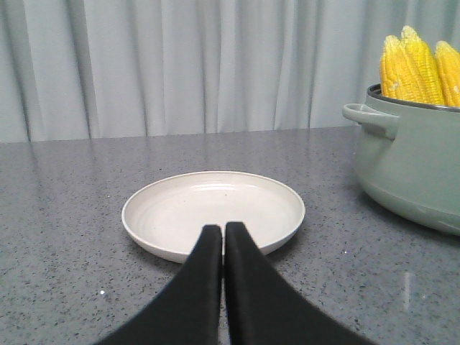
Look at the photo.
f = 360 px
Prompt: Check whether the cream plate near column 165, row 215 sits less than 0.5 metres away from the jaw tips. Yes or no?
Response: Yes

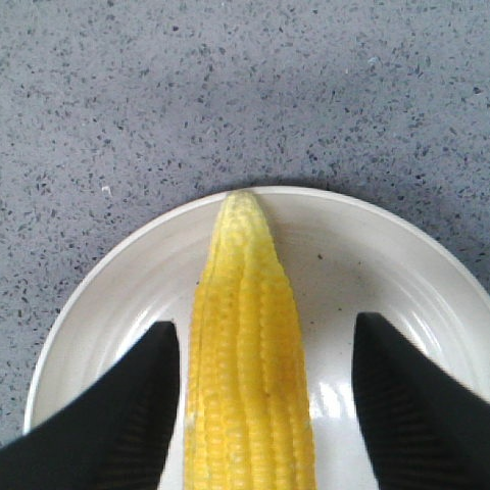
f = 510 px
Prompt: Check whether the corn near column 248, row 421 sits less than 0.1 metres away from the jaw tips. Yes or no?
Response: Yes

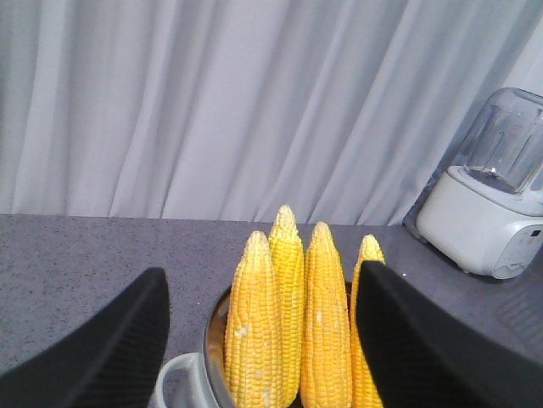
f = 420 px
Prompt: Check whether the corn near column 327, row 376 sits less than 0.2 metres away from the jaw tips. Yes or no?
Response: No

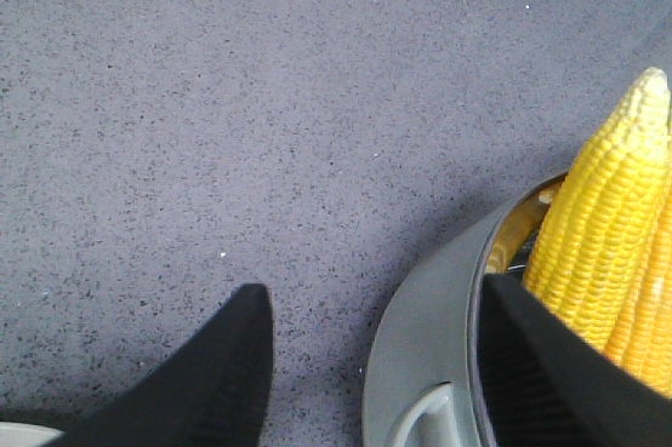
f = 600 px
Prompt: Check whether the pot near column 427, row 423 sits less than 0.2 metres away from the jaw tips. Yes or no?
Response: Yes

